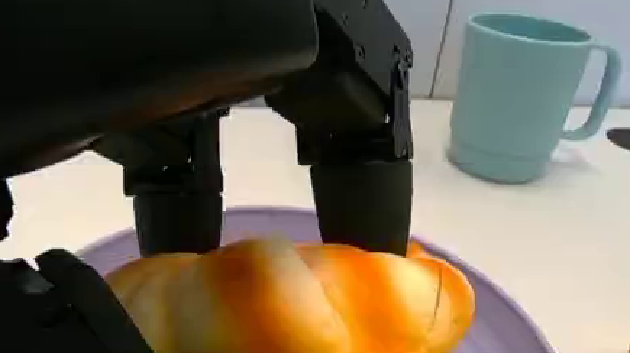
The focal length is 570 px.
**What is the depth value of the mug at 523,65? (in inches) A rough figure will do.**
About 13in

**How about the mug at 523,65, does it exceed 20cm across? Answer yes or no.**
No

